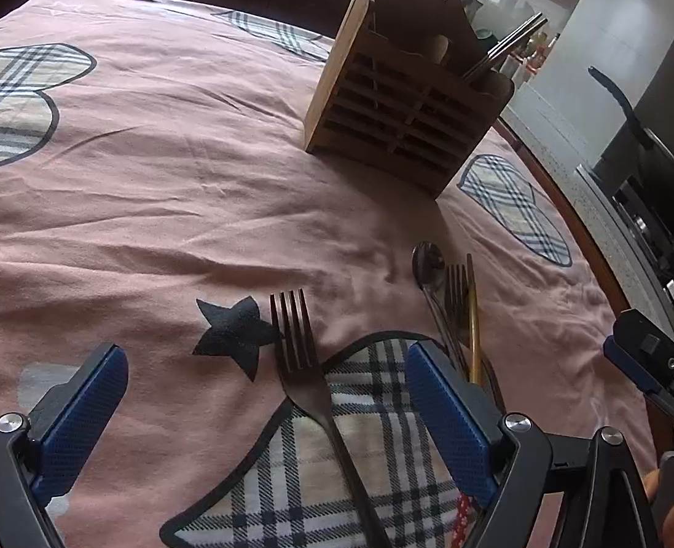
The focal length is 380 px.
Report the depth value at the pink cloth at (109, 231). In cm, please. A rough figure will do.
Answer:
About 17 centimeters.
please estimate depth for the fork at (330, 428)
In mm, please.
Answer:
About 172 millimeters.
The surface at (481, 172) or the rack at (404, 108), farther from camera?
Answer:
The surface at (481, 172).
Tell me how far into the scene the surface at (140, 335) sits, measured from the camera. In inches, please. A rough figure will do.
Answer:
About 6 inches.
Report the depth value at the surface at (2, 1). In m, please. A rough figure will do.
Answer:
About 0.68 meters.
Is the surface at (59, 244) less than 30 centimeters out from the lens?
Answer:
Yes.
